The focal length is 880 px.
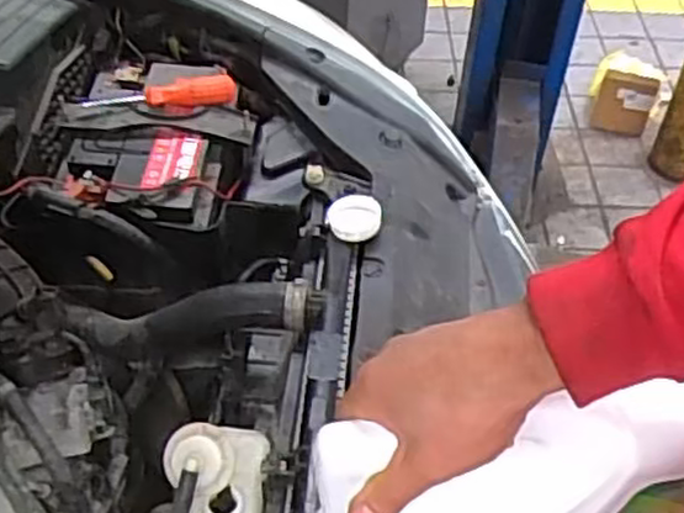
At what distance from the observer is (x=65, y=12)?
38.89 inches

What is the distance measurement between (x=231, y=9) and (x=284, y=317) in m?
0.404

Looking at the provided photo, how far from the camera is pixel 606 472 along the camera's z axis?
1.625 feet

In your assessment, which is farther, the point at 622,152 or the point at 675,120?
the point at 622,152

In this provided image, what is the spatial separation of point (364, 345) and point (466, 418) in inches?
13.70

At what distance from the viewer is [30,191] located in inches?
33.33

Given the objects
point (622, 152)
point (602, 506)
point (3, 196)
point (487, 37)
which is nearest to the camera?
point (602, 506)

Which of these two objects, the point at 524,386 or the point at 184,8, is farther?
the point at 184,8

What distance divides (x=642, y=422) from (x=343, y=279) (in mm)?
359

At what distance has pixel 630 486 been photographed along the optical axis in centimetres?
50.1

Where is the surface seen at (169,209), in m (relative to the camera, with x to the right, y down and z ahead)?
(-0.172, -0.047, 0.872)

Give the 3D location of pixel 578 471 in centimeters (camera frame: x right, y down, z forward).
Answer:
(13.3, 12.1, 49.9)

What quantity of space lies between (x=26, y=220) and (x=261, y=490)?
361 mm

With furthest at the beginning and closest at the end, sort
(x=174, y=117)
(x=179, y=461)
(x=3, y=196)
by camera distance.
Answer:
(x=174, y=117) → (x=3, y=196) → (x=179, y=461)

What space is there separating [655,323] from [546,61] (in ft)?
5.416

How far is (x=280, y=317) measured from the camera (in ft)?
2.559

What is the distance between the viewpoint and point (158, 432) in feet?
3.593

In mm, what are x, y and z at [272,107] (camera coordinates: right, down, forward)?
(-80, -173, 1022)

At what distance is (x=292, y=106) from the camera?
98.5 centimetres

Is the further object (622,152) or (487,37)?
(622,152)

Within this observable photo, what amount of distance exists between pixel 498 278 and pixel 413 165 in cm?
15.3

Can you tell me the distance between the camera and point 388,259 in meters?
0.850

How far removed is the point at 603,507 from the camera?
51.5 cm
